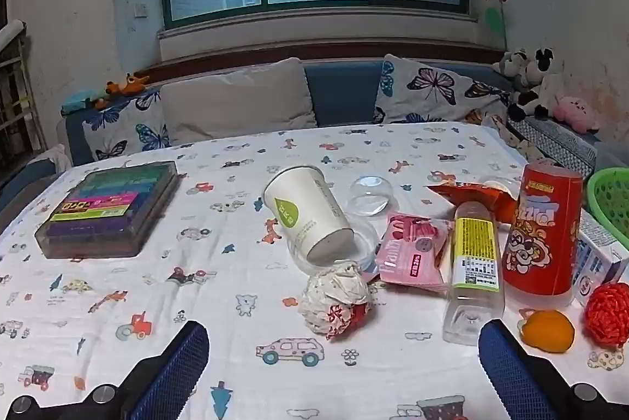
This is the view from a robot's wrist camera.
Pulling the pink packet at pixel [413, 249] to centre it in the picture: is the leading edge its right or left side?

left

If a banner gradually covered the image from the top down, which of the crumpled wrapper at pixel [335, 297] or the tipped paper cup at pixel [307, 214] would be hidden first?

the tipped paper cup

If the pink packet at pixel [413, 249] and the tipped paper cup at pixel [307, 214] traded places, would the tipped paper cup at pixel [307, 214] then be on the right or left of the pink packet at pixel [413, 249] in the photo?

right

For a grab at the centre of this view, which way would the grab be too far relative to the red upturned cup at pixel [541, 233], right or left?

left

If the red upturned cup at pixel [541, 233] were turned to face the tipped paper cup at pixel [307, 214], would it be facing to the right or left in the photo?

left

